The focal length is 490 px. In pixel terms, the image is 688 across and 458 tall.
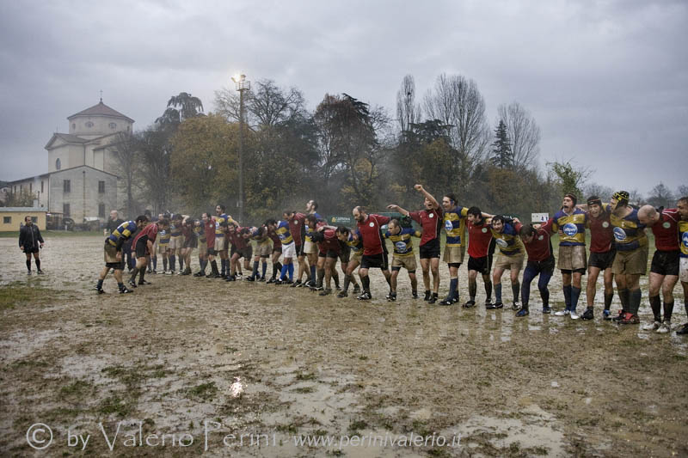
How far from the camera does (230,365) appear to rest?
5406 millimetres

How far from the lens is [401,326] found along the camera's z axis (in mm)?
7469

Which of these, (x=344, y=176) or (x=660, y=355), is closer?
(x=660, y=355)

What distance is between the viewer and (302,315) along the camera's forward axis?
8.34m

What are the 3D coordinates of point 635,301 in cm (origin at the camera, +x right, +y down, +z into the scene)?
(447, 111, 746)

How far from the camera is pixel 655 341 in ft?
20.8

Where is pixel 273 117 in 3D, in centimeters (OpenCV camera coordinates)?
(-651, -1038, 4519)

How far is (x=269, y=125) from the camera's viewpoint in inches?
1710

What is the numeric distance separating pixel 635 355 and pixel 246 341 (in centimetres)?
479

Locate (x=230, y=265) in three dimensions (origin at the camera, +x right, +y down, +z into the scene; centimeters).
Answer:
(-321, 104, 1372)

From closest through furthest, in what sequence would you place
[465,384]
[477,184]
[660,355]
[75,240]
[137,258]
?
[465,384] → [660,355] → [137,258] → [75,240] → [477,184]

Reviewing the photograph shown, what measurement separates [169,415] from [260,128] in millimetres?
40322

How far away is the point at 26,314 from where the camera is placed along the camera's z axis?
8.38 m

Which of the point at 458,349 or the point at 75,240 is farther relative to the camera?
the point at 75,240

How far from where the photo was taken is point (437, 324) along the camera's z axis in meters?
7.55

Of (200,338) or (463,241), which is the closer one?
(200,338)

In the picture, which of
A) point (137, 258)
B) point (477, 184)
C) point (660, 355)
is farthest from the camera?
point (477, 184)

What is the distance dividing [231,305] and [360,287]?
3.66m

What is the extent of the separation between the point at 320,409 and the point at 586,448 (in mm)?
2032

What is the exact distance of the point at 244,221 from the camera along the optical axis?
3738 cm

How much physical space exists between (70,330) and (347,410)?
5.10m

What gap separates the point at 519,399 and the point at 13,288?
11830mm

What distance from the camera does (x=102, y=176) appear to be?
68438 mm
